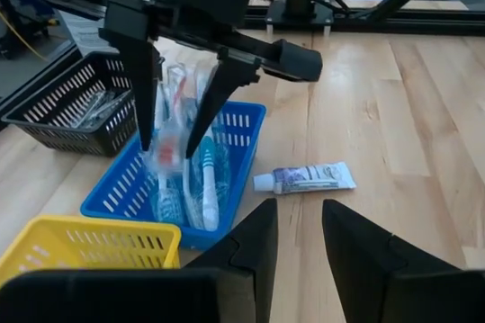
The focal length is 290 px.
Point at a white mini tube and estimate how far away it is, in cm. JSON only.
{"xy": [321, 177], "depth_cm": 28.6}
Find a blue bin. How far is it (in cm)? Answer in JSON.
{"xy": [117, 201], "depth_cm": 24.6}
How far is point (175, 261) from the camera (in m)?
0.200
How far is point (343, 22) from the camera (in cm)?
54.0
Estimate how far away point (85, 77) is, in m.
0.384
